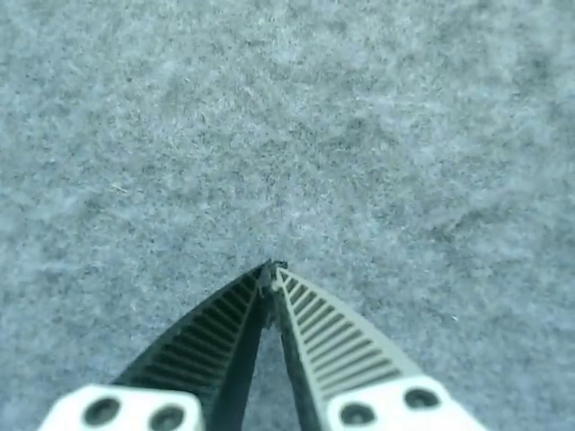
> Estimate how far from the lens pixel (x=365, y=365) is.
~87 millimeters
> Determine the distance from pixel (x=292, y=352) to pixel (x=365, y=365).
~20 millimeters
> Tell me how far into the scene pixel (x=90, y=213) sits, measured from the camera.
~141 millimeters
